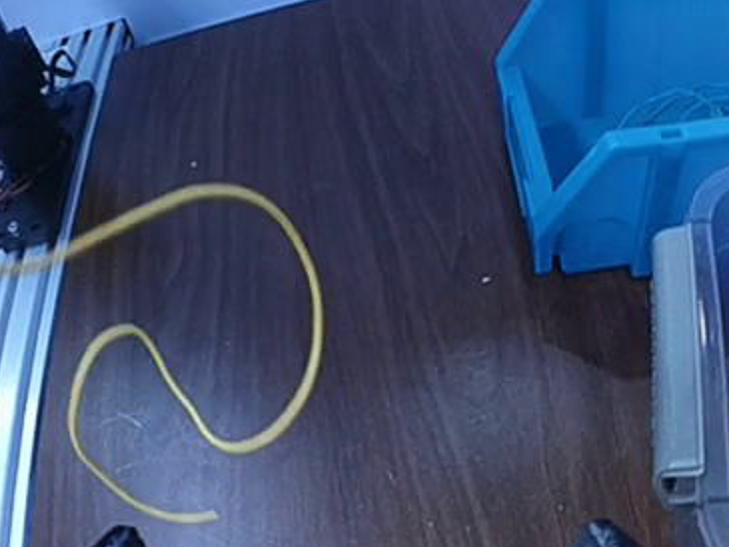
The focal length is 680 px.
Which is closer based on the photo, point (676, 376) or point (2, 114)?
point (676, 376)

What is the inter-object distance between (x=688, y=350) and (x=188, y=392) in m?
0.28

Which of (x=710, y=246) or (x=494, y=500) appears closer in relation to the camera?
(x=710, y=246)

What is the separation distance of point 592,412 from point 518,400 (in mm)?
39

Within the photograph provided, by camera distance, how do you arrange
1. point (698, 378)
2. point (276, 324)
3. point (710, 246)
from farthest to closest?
point (276, 324) → point (710, 246) → point (698, 378)

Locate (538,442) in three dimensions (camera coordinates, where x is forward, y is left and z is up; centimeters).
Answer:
(33.0, -8.8, -8.6)

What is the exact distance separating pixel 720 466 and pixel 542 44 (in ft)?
0.98

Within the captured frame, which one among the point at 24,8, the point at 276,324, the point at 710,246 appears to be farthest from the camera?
the point at 24,8

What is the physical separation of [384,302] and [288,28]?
32.2 centimetres

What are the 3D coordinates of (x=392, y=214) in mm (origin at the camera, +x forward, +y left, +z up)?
(437, -18, 38)

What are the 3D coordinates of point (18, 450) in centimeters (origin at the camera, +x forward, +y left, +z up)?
(37.8, 21.4, -11.5)

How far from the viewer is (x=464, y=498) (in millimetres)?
321

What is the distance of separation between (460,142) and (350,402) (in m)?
0.20

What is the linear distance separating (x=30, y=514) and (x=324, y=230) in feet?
0.85

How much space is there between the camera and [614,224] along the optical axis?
1.116 feet

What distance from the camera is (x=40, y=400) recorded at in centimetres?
40.1

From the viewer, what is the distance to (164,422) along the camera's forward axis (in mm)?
377

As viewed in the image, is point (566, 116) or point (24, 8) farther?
point (24, 8)

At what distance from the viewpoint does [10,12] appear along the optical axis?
2.085 ft

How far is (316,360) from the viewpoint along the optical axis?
384 mm

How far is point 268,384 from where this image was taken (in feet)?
1.25

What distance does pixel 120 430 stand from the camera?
37.7 centimetres

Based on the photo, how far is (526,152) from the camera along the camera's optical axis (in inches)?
14.71
